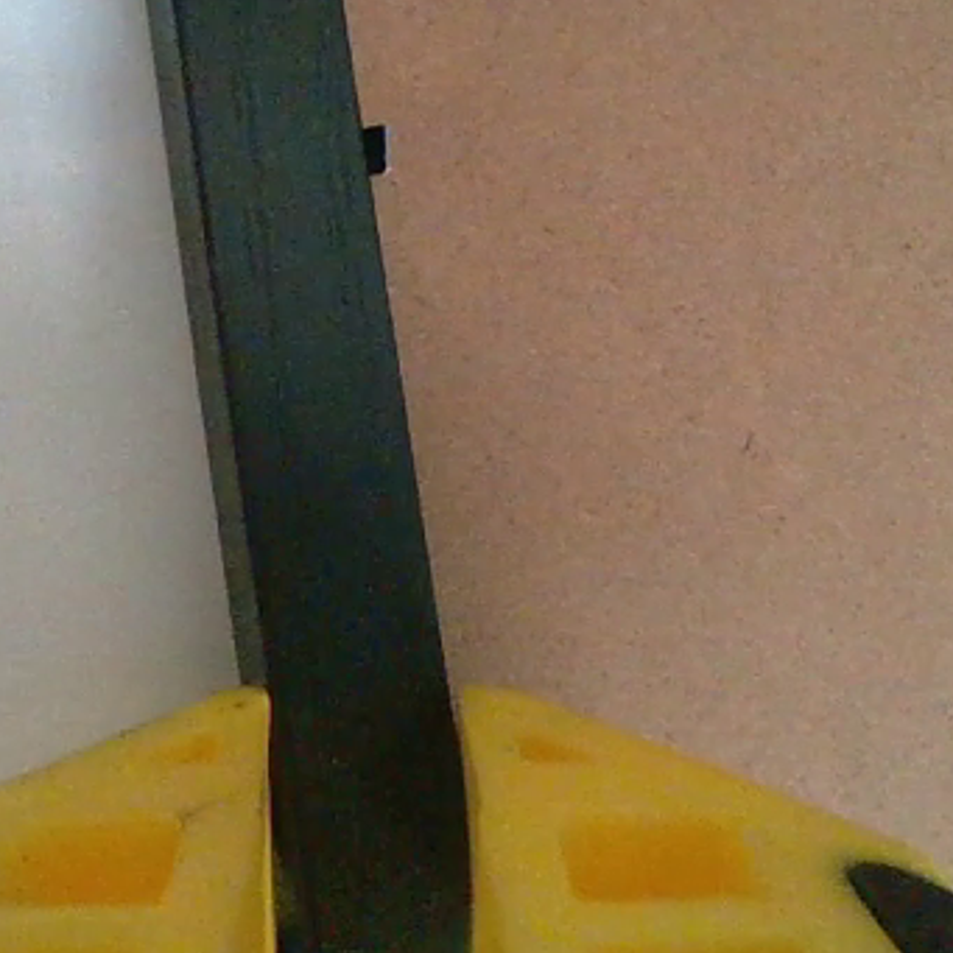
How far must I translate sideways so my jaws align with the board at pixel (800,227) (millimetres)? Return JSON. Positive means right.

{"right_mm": 49}

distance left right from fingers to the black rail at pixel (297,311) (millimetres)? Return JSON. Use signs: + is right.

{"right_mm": -6}

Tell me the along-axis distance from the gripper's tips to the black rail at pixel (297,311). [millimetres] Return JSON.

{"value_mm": 16}

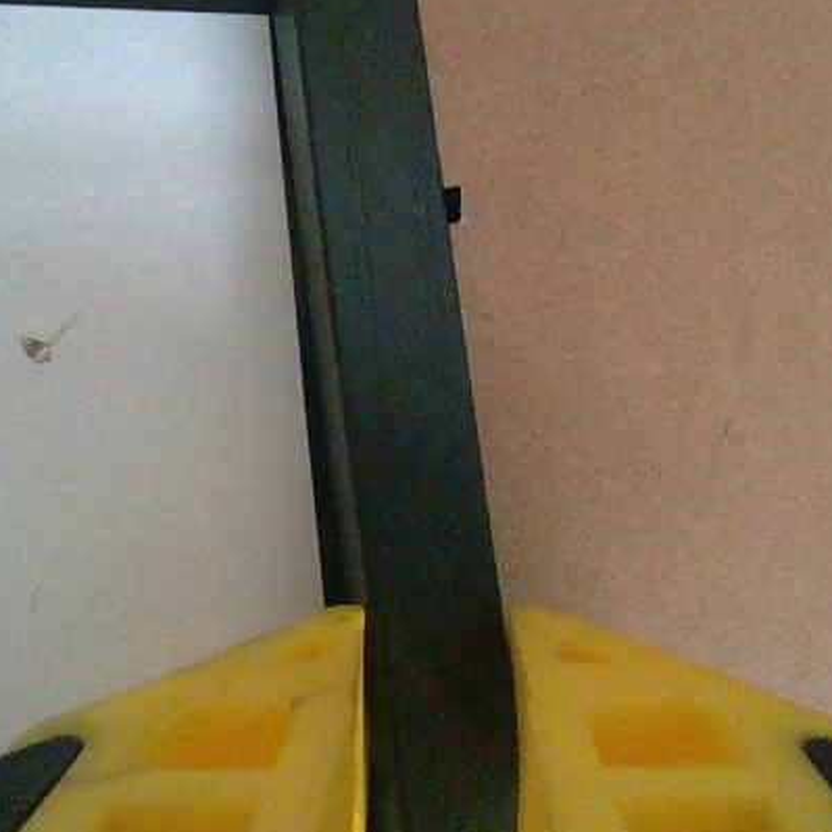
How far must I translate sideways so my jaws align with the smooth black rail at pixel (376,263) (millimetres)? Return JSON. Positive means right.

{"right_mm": -7}

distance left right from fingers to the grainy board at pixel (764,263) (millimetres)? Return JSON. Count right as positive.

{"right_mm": 50}

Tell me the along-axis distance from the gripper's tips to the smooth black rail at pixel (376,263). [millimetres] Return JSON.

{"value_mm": 18}

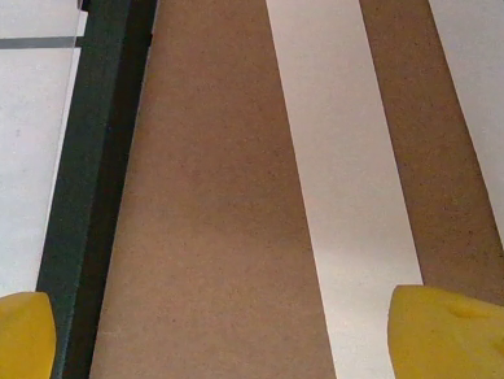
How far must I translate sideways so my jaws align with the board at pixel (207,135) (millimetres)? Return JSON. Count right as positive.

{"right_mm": -2}

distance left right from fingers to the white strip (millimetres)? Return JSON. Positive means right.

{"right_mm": 30}

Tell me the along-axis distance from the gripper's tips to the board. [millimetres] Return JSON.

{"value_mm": 66}

